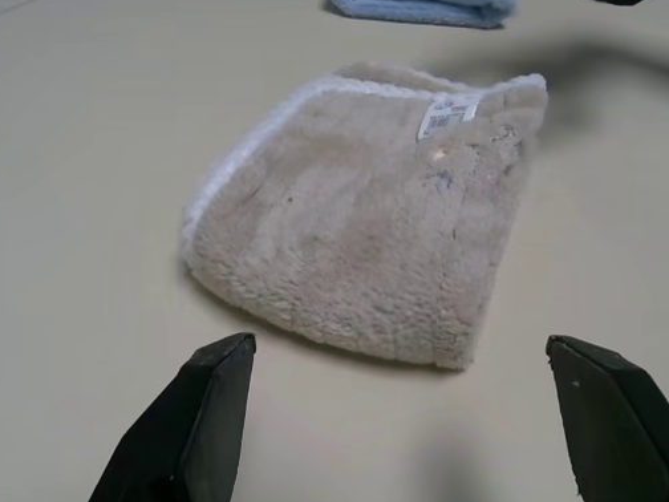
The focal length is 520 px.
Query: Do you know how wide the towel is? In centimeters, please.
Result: 12.4 cm.
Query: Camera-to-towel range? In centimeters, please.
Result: 19.3 cm.
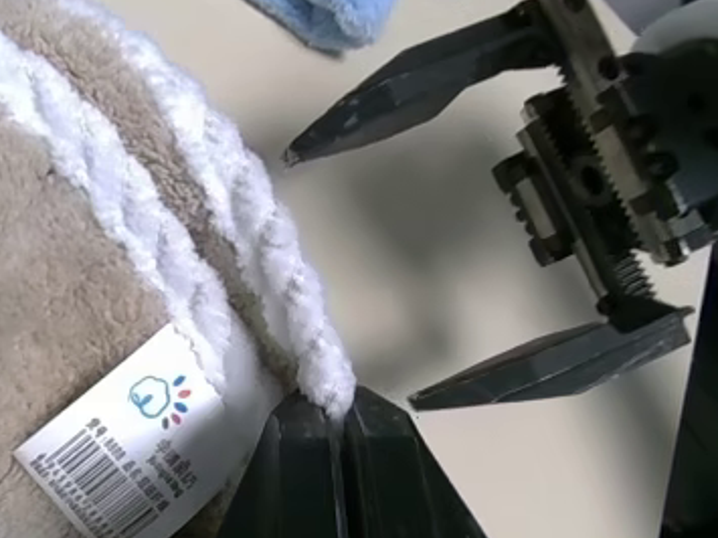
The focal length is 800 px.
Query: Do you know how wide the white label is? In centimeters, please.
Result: 3.0 cm.
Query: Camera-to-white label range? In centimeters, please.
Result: 12.6 cm.
